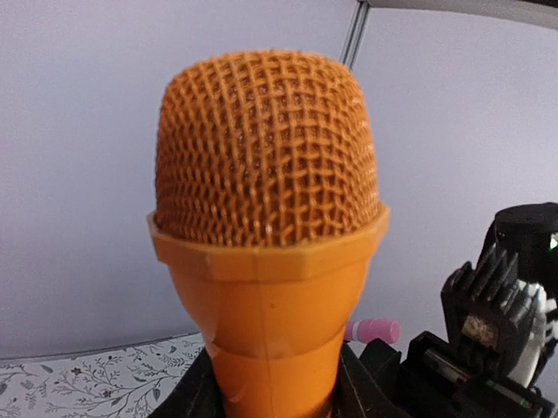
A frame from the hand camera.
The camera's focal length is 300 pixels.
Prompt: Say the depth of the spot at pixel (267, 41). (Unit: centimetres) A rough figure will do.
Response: That's 54 centimetres.

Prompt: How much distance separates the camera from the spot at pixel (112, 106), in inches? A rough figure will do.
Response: It's roughly 15 inches from the lens.

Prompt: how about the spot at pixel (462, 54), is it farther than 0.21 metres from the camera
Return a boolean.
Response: true

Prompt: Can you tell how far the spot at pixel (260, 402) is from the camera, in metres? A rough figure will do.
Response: Roughly 0.06 metres.

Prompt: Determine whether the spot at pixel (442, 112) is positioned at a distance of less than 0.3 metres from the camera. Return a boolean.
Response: false

